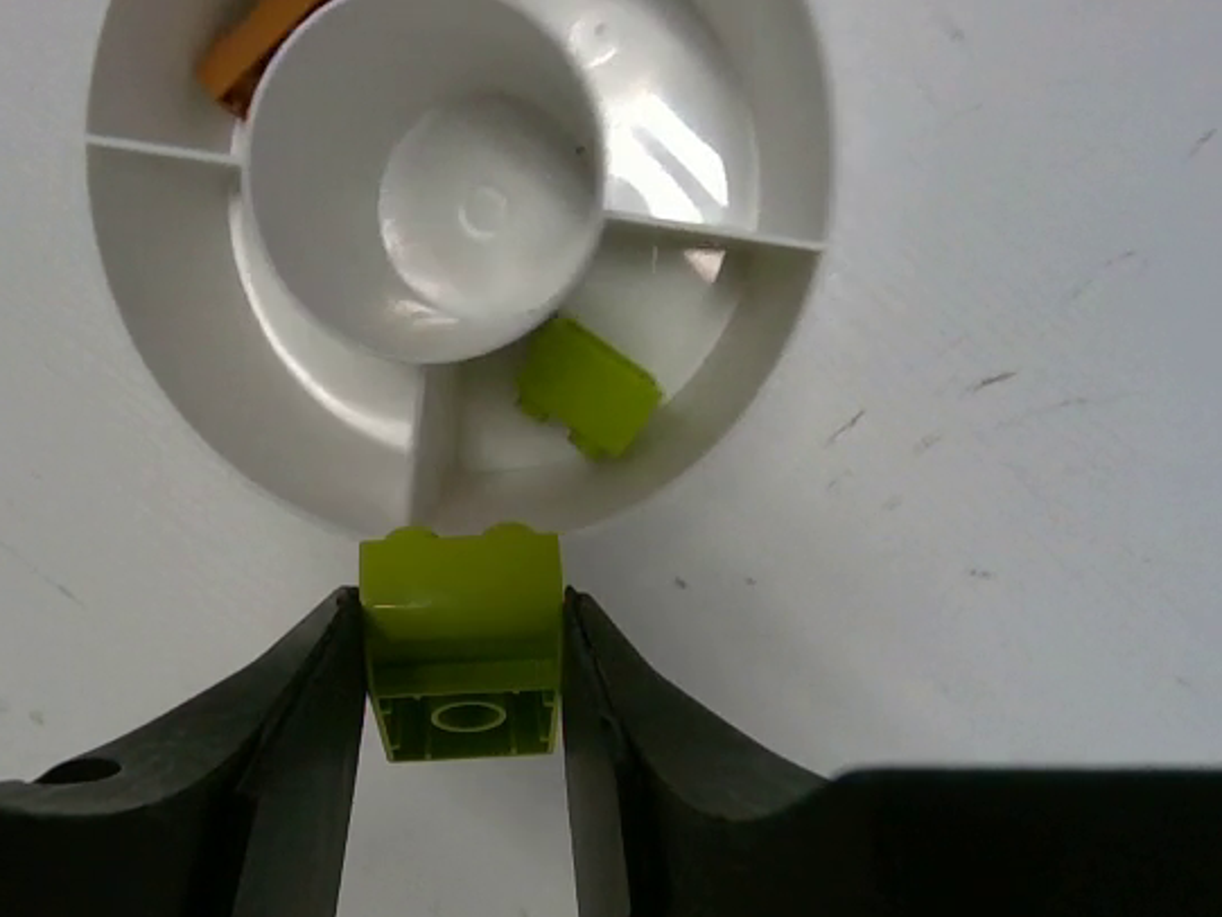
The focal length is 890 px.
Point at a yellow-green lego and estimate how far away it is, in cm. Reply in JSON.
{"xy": [588, 389], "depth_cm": 21.2}
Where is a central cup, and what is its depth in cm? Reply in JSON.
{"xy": [439, 184], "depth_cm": 23.4}
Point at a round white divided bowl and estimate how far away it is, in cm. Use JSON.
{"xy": [123, 229], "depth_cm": 18.6}
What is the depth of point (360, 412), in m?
0.257
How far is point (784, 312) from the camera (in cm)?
18.1
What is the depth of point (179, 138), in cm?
20.2
